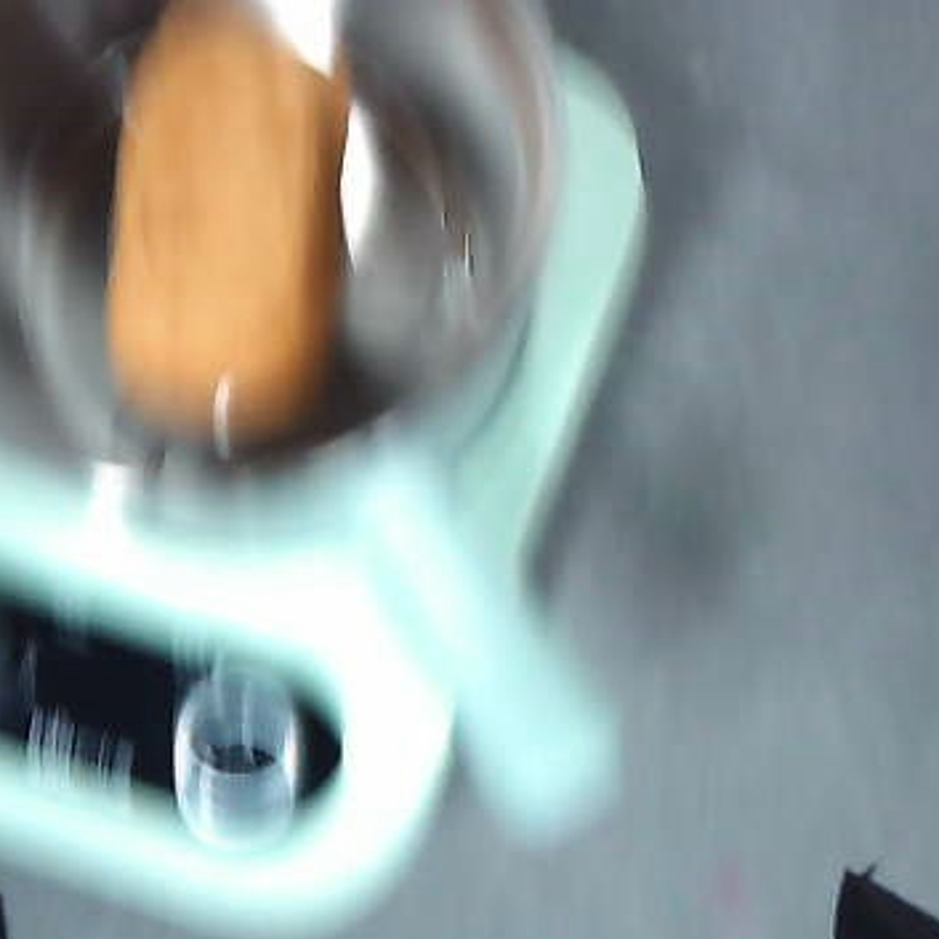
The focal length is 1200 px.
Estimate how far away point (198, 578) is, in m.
0.324
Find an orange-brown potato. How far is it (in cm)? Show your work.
Location: (227, 219)
Edge pixels: (111, 221), (345, 235)
Size in pixels = sqrt((345 - 111)^2 + (235 - 221)^2) = 234 px
Real size: about 5.0 cm
Distance = focal length * real size / size in pixels = 1200 * 5.0 / 234 = 25.6 cm
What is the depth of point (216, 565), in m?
0.324
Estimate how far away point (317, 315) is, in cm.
26.4
